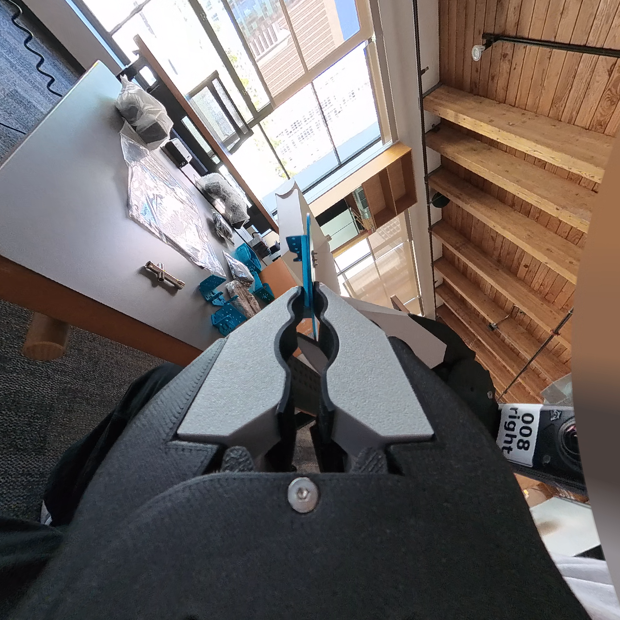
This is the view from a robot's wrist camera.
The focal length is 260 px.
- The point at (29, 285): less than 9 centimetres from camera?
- No
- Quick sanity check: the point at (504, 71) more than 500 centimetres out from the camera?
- No
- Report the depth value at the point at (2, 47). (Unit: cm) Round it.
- 156 centimetres
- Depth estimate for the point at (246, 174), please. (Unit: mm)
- 3727 millimetres
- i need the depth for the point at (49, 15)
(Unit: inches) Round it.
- 83 inches
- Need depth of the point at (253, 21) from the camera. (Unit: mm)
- 2686 millimetres
